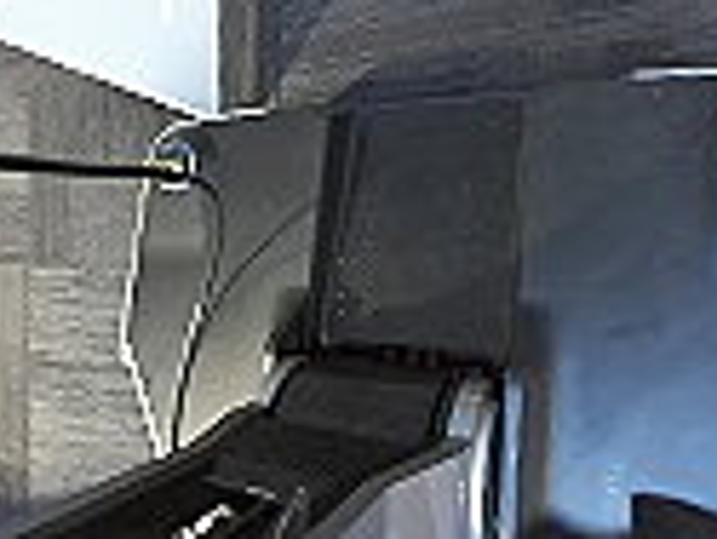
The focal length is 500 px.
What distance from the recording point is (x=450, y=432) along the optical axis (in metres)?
0.324

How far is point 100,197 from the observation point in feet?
3.217

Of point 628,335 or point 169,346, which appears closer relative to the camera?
point 628,335

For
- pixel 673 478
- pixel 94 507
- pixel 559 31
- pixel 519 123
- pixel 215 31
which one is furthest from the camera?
pixel 215 31

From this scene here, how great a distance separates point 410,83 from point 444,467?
0.590 m

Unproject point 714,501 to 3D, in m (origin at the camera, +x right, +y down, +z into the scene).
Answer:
(0.243, 0.159, 0.325)

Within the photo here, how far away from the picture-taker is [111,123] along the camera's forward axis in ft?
3.168

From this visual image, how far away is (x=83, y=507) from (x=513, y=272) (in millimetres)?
342

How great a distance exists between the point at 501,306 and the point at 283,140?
271mm

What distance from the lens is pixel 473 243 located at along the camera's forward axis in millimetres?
448

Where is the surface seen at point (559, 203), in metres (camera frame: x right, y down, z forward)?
(0.161, -0.053, 0.392)

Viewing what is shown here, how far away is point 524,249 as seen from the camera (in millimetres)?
398

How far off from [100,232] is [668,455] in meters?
0.977

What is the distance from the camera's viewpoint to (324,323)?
0.488 metres

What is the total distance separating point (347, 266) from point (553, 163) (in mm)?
212

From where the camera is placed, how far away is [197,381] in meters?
0.519

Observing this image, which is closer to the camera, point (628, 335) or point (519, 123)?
point (628, 335)

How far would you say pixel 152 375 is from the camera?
0.546 m

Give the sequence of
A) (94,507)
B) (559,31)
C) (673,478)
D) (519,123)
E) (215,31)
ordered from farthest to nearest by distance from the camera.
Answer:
(215,31) → (559,31) → (519,123) → (673,478) → (94,507)

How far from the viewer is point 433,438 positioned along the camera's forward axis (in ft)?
1.055

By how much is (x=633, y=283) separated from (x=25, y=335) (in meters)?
1.149

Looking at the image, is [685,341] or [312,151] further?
[312,151]

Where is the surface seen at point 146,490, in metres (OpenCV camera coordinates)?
(-0.102, 0.106, 0.245)
